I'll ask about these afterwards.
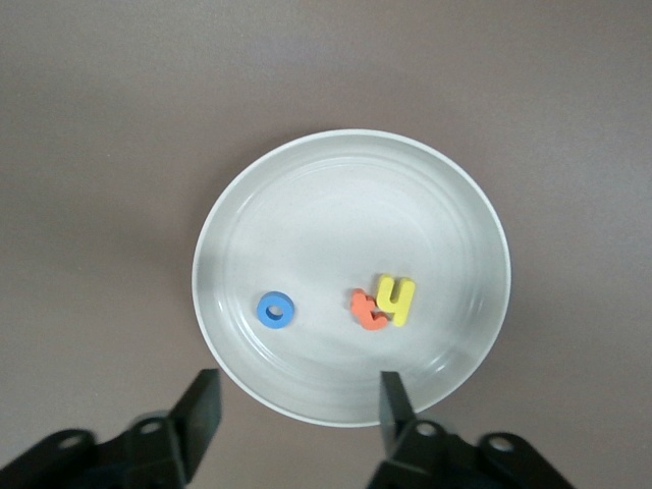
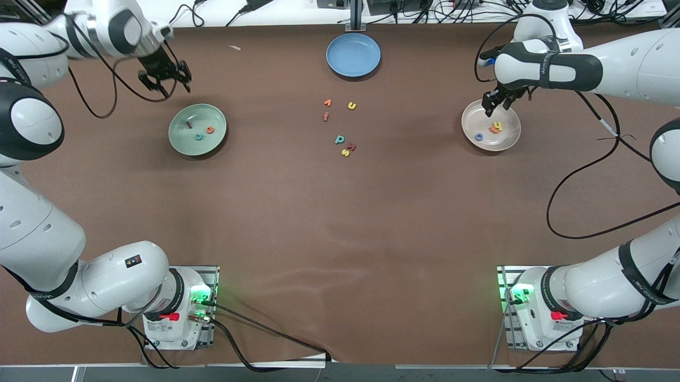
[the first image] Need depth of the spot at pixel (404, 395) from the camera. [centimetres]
13.3
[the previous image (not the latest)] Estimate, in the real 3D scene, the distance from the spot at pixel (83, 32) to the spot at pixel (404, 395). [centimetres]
26.4
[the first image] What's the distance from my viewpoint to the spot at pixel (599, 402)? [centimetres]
29.3
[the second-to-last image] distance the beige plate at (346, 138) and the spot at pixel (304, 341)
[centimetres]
14.2
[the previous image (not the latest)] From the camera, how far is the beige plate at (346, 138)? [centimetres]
22.3
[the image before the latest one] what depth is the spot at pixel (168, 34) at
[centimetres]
23.0
